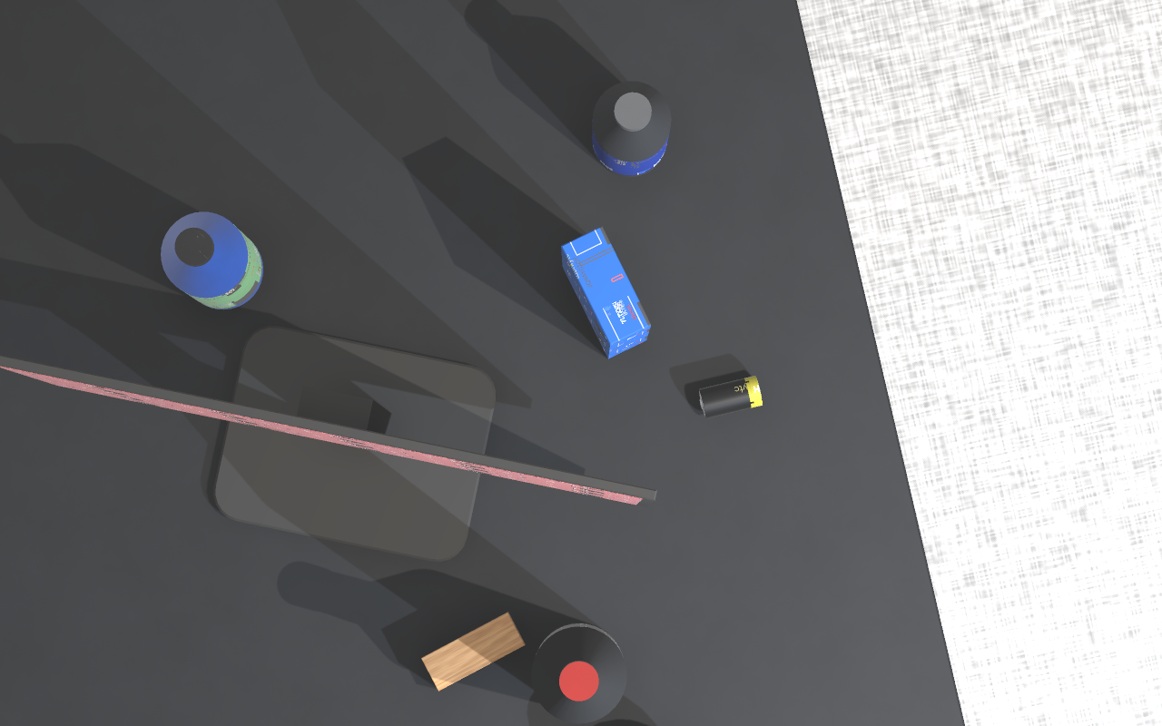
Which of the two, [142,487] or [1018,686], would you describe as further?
[1018,686]

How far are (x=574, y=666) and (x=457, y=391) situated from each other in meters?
0.380

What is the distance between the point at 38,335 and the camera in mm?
2763

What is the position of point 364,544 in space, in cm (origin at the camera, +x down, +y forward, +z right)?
(15.4, 274.3, -18.4)

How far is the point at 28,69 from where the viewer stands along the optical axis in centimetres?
277.7

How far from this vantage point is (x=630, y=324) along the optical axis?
8.443ft

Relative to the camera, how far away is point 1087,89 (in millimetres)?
3417

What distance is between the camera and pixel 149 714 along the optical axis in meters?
2.744

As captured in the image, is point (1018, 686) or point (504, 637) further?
point (1018, 686)

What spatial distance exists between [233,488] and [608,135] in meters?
0.447

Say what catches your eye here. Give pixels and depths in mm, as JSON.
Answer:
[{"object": "battery", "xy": [730, 397], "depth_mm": 2734}, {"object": "block", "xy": [473, 651], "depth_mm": 2719}]

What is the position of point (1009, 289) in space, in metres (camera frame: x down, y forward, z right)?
(-0.078, 3.405, 0.452)

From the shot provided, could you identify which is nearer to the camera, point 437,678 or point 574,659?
point 574,659

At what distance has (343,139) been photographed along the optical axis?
277.3 centimetres

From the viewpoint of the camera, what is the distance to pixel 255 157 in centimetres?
277.2

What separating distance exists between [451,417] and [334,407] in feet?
0.923

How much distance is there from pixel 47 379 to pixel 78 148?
338 mm

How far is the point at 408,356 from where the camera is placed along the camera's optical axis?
2752 mm
